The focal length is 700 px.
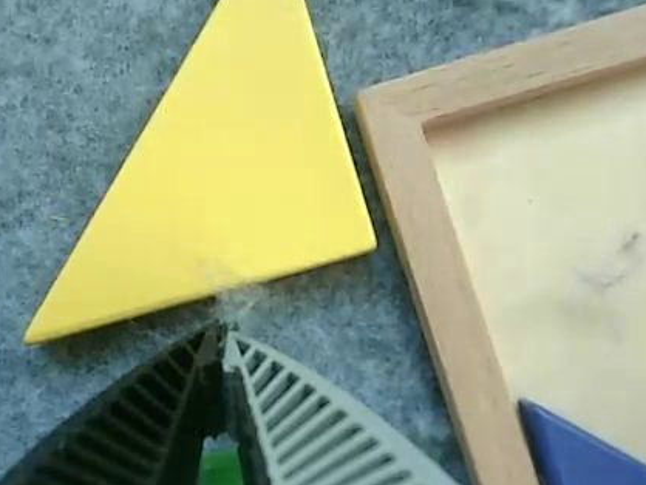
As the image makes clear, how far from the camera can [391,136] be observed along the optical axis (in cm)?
13.2

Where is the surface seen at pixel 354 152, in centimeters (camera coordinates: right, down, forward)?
(0.6, -1.8, 13.8)

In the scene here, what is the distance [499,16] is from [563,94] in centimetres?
2.0

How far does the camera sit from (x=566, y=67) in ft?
0.448

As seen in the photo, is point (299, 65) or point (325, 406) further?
point (299, 65)

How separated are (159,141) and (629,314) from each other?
93 millimetres

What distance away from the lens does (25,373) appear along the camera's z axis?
13.1 cm

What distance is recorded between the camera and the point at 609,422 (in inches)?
5.29

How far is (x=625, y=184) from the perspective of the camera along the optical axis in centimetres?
13.9

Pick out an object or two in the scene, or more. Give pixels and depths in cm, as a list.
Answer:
- tray [442, 267]: 13.1 cm

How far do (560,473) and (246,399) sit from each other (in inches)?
2.29

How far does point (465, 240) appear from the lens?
0.136m

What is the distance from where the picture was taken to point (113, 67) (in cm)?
13.8

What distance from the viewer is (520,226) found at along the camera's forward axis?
0.449 ft

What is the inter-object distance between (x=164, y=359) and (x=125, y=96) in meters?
0.055

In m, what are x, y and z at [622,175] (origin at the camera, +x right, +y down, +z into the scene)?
(0.056, -0.013, 0.139)

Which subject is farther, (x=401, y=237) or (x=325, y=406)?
(x=401, y=237)
